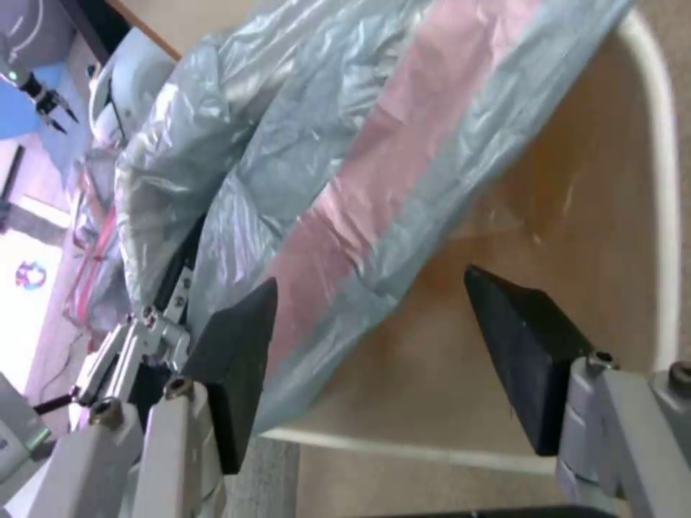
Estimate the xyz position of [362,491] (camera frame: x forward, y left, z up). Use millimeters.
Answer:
(496, -23, -250)

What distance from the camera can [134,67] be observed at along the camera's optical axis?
1.156m

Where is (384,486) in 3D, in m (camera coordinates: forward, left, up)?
(0.478, -0.052, -0.235)

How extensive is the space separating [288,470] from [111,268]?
0.558 m

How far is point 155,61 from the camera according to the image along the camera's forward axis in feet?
3.822

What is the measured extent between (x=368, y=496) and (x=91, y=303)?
72.7 cm

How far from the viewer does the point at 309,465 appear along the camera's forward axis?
0.564 metres

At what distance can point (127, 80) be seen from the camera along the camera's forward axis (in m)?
1.164

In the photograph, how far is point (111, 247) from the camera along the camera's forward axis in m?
0.814

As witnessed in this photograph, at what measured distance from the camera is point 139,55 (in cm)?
115.4

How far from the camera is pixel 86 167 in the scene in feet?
3.248

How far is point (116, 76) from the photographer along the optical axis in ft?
3.859

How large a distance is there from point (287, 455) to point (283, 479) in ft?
0.097

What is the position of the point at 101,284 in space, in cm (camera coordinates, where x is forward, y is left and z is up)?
(80.7, 57.2, -4.5)

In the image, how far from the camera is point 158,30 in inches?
17.24
